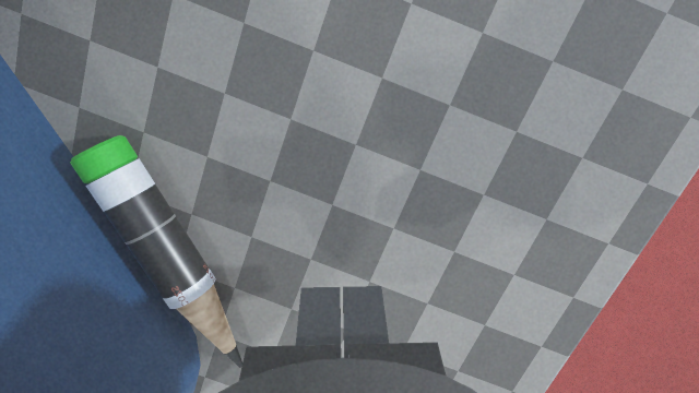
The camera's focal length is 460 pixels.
**I need to know: is the marker at (155, 237) over 2 inches from the camera?**
Yes

**What's the range from the camera to the spot at (618, 76)?**
Estimated at 5.0 inches.

**how far away is the spot at (293, 140) from the camera in this shot**
Its depth is about 5.6 inches.

